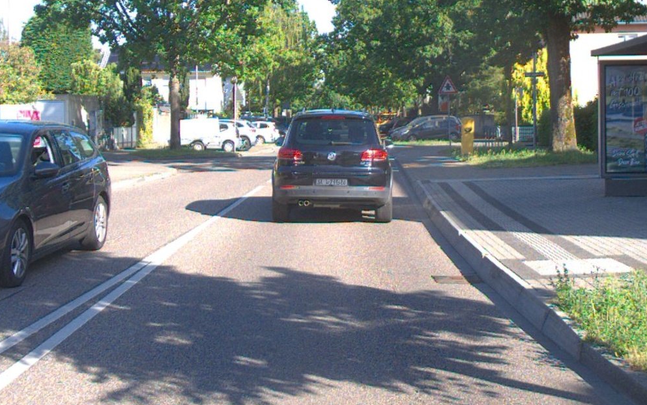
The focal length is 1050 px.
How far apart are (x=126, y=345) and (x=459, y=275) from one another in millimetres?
4692

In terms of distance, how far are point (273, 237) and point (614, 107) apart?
21.8 feet

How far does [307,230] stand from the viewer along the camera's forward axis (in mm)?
14923

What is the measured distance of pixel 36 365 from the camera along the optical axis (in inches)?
267

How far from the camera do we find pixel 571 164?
2755 cm

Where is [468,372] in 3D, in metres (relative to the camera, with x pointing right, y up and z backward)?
(0.92, -1.02, -6.80)

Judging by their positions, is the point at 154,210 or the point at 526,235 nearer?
the point at 526,235

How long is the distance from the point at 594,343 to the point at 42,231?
18.4ft

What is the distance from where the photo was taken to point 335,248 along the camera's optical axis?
12965mm

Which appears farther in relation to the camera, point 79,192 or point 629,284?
point 79,192

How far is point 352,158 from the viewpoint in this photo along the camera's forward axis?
15.1 metres

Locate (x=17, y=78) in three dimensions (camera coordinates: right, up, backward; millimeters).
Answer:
(-9234, 3559, -31489)

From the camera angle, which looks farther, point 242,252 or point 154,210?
point 154,210

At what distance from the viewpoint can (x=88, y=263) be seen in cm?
1139

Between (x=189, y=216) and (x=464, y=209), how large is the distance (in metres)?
4.30

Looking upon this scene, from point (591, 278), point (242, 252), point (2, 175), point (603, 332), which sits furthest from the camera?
point (242, 252)

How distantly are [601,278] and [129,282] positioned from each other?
4.42 meters

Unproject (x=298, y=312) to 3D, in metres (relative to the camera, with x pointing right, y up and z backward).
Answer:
(-0.21, -0.85, -8.68)

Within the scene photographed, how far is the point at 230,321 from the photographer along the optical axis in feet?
27.2

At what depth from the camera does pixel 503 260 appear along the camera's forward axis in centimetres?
1079

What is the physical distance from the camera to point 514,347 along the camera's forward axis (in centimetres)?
758

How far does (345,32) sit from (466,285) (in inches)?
2646

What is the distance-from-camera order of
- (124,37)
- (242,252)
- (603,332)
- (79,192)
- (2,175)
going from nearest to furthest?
(603,332)
(2,175)
(79,192)
(242,252)
(124,37)
